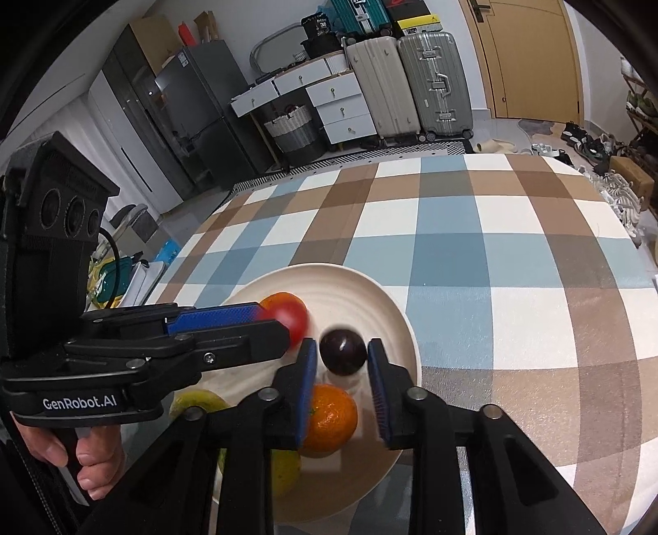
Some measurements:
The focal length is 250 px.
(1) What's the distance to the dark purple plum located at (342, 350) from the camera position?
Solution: About 123 mm.
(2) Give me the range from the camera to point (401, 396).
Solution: About 80 mm.
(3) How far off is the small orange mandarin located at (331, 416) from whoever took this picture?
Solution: About 118 mm.
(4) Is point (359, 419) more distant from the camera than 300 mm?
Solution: No.
